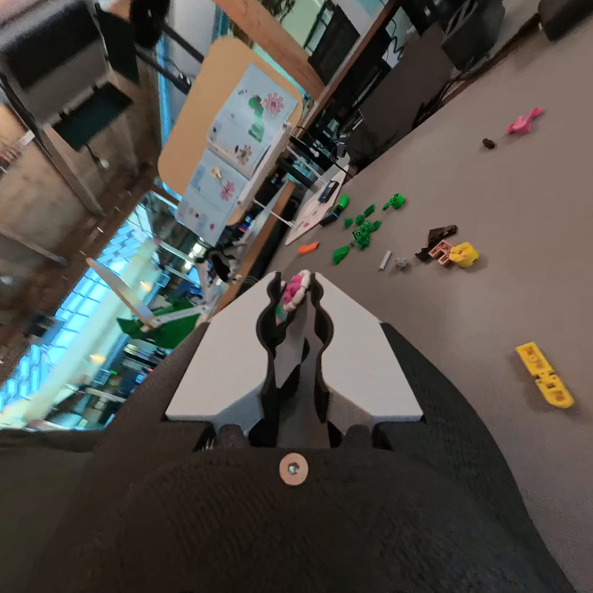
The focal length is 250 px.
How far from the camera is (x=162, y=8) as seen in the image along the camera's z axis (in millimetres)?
1617

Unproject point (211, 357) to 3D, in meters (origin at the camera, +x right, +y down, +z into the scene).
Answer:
(-0.028, 0.020, 0.081)

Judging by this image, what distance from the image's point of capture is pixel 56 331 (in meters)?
4.738

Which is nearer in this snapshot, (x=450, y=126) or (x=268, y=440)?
(x=268, y=440)

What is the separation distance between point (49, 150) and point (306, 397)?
4939mm

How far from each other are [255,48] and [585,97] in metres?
5.484

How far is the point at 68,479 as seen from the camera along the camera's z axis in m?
0.243

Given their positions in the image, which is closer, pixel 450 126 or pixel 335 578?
pixel 335 578

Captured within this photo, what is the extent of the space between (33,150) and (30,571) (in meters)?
5.041

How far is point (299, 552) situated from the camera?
0.132 ft

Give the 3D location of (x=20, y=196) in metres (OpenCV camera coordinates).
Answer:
(-3.886, -1.411, 3.503)

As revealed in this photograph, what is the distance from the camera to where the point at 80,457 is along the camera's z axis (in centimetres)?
28.0

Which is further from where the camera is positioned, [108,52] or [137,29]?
[137,29]

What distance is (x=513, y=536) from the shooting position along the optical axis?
0.146 ft

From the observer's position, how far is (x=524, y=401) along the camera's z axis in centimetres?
12.2

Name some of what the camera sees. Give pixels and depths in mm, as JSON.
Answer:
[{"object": "long yellow brick", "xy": [544, 380], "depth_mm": 115}, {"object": "instruction booklet", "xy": [244, 150], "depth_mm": 555}, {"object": "grey table", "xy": [481, 304], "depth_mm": 164}]

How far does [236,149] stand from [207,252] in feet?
1.301

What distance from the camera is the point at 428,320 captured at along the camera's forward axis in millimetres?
192
